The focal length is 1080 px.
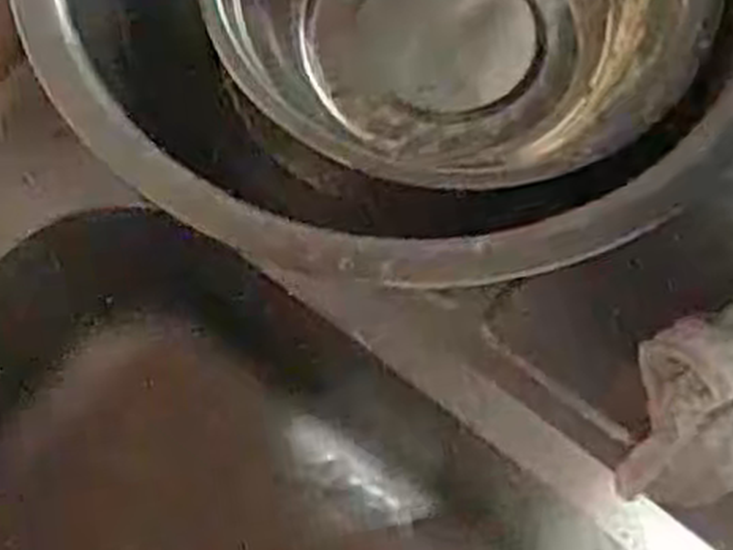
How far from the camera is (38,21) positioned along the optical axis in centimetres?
48.7

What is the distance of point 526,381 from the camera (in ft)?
1.63

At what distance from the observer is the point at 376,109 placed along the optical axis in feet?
1.78

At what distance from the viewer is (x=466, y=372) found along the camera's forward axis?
508 mm

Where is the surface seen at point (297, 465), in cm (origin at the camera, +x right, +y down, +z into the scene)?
(-4.0, 11.2, 64.5)

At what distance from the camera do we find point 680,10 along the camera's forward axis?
51.9 centimetres

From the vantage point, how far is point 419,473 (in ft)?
2.09

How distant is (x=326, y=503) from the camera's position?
642 mm

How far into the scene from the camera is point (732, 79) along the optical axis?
0.44 metres

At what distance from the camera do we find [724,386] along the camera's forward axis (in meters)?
0.45
